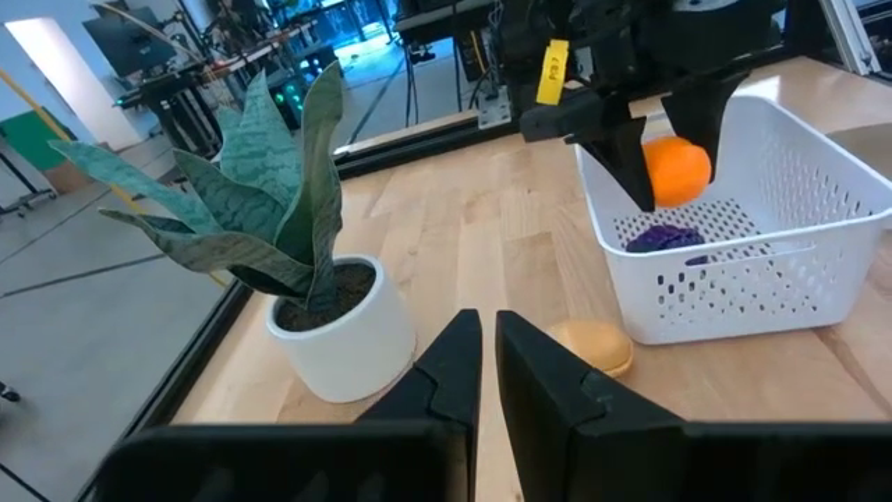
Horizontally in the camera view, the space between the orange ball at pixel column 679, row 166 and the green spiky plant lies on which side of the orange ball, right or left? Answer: left
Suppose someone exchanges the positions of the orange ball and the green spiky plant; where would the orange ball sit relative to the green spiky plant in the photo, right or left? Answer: left
